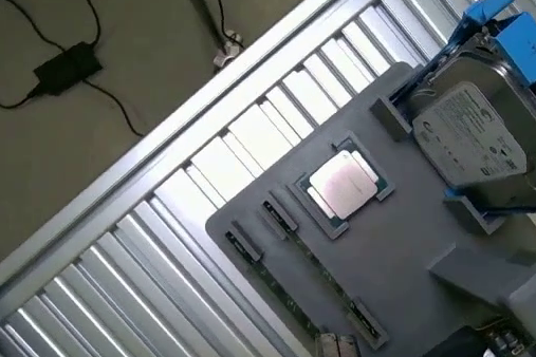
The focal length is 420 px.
true width of the black corded adapter at (77, 63) = 9.2 cm.
est. length of the black corded adapter at (77, 63) = 19.3 cm.
distance camera to the black corded adapter at (77, 63) = 112.3 cm.
